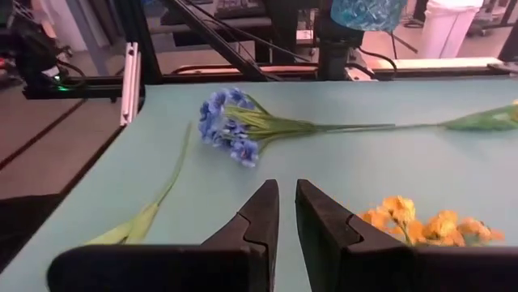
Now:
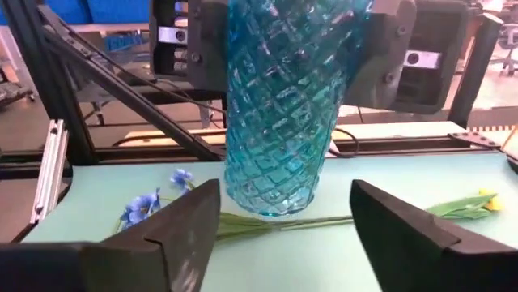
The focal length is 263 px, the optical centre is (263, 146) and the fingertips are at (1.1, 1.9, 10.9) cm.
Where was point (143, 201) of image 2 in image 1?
[218, 95]
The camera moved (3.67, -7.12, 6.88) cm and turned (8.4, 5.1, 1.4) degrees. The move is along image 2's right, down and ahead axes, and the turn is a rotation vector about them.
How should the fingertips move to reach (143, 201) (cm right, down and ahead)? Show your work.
In image 1: (218, 95)
Lens distortion: small
Corrected for the turn = (218, 95) rotated by (-8.4, -5.1, -1.4) degrees = (194, 135)
Shift in y = 135 - 201 = -66 px
Pixels from centre = 135 - 146 = -11 px
Depth = (focal length * move down - pixels from centre * move ahead) / shift = (263 * (-7.12) - (-11) * 6.88) / (-66) = (-1872.56 - (-75.68)) / (-66) = -1796.88 / (-66) = 27.2 cm
Right of the camera = (x - centre x) * depth / focal length = (143 - 263) * 27.2 / 263 = -12.4 cm
Down from the camera = (y - centre y) * depth / focal length = (201 - 146) * 27.2 / 263 = 5.7 cm
From the fingertips = (right, down, depth) - fingertips = (-12.4, 5.7, 27.2) - (1.1, 1.9, 10.9) = (-13.5, 3.8, 16.3) cm
Is that point where the fingertips would close? no
